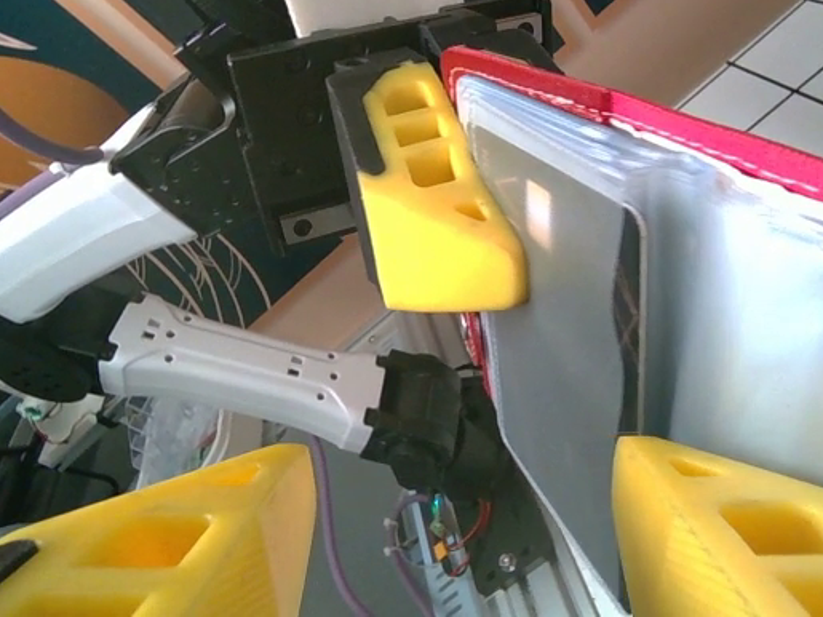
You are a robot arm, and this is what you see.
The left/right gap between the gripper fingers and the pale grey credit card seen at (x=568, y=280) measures 2 centimeters to the right.
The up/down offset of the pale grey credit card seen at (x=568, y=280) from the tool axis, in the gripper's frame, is 2 centimeters up.
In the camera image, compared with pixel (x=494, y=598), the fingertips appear higher.
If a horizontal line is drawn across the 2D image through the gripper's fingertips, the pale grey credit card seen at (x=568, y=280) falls above it.
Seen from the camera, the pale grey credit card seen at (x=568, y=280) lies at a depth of 10 centimeters.
